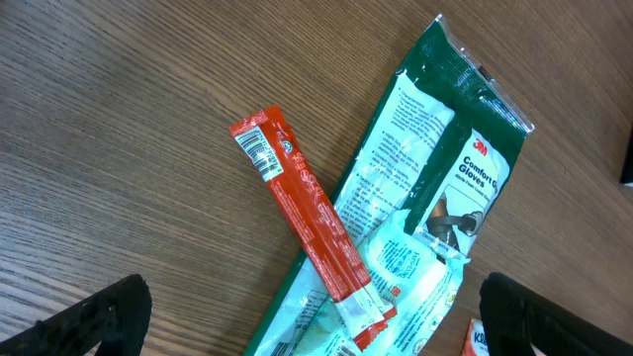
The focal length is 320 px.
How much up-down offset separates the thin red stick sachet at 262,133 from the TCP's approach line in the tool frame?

1.2 cm up.

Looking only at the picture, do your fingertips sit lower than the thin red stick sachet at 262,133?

Yes.

